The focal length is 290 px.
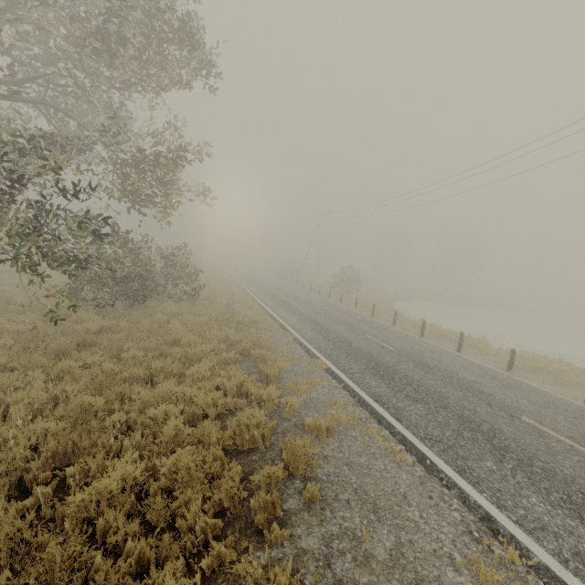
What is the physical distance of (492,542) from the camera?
13.1ft

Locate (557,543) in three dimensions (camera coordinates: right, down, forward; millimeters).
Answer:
(3626, 3438, 4008)

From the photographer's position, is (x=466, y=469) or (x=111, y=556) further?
(x=466, y=469)

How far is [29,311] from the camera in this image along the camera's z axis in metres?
11.8

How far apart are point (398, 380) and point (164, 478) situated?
23.2ft

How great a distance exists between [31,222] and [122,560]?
9644 millimetres

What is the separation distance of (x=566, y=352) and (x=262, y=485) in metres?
24.7

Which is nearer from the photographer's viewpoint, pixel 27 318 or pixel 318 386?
pixel 318 386

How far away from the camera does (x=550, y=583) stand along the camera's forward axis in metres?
3.56

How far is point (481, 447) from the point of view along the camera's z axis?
6.02 m

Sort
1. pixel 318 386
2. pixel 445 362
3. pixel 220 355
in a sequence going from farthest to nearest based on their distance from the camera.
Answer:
pixel 445 362, pixel 220 355, pixel 318 386

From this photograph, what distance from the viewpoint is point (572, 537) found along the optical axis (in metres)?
4.11

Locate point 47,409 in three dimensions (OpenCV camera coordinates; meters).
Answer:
(-4.53, 2.17, 5.40)

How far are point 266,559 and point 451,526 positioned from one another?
9.08 ft

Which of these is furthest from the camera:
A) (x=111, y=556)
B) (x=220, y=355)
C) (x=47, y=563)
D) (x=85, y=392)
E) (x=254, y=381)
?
(x=220, y=355)

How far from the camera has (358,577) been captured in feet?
11.3

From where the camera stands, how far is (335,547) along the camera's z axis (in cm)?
376

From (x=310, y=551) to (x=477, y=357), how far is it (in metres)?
13.4

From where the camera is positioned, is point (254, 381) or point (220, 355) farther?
point (220, 355)

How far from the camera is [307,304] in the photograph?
21953mm

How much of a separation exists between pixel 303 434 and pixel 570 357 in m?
20.9

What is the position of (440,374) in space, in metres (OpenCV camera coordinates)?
(5.06, 2.81, 10.03)

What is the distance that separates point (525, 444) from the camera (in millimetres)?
6254
